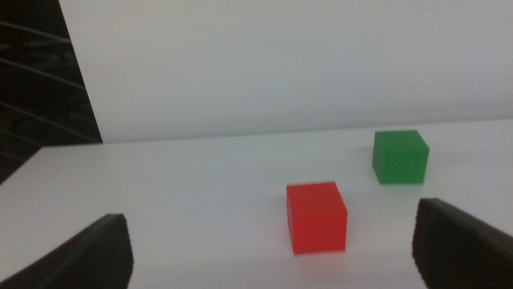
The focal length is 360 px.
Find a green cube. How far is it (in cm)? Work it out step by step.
Pixel: (400, 156)
Edge pixels: (373, 157), (427, 157)
Size in the image = 427 - 373 = 54 px
Actual size ≈ 6.4 cm
Depth = focal length × actual size / size in the image = 360 × 6.4 / 54 = 42.7 cm
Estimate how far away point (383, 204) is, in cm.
41.9
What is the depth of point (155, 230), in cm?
39.8
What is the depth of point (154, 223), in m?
0.408
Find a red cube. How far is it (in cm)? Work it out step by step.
Pixel: (316, 217)
Edge pixels: (315, 183), (320, 253)
Size in the image = √((320 - 315)² + (253 - 183)²) = 70 px
Actual size ≈ 6.7 cm
Depth = focal length × actual size / size in the image = 360 × 6.7 / 70 = 34.5 cm
